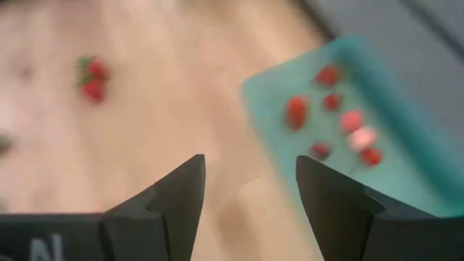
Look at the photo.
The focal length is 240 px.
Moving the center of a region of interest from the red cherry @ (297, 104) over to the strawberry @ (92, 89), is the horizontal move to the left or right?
left
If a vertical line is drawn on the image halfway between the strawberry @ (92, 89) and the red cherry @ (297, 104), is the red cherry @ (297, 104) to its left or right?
right
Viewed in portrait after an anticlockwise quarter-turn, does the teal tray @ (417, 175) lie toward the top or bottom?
top
